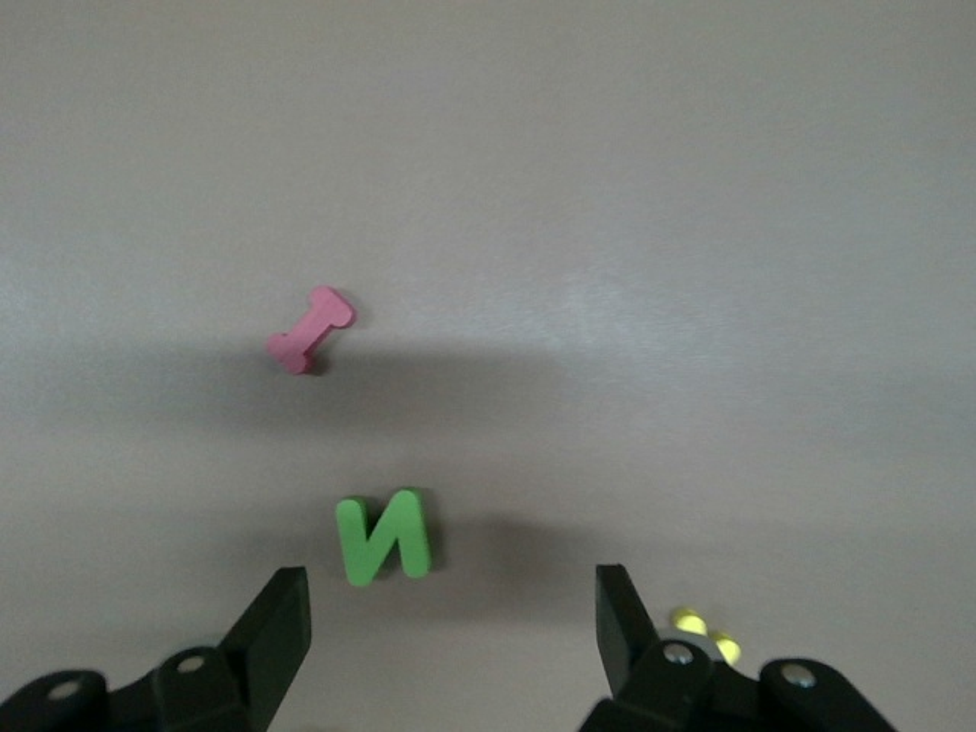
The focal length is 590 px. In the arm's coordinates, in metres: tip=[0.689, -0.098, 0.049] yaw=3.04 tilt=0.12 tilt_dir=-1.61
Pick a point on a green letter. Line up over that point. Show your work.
Green letter: at (401, 525)
Spot straight below the gripper: (461, 532)
Offset right in the picture ≈ -0.022 m
Offset up in the picture ≈ 0.004 m
Picture right, in the arm's axes = (cos(yaw), sin(yaw)) = (cos(3.04), sin(3.04)) = (-0.995, 0.101)
Picture up, in the arm's axes = (-sin(yaw), cos(yaw)) = (-0.101, -0.995)
Move = offset right * picture right + offset up * picture up = -0.022 * (-0.995, 0.101) + 0.004 * (-0.101, -0.995) = (0.021, -0.006) m
Target = tip + move = (0.689, -0.098) + (0.021, -0.006) = (0.710, -0.104) m
Length of the move = sqrt(0.021^2 + (-0.006)^2) = 0.022 m
Lined up before the move (within 0.02 m)? 0.022 >= 0.02, so no
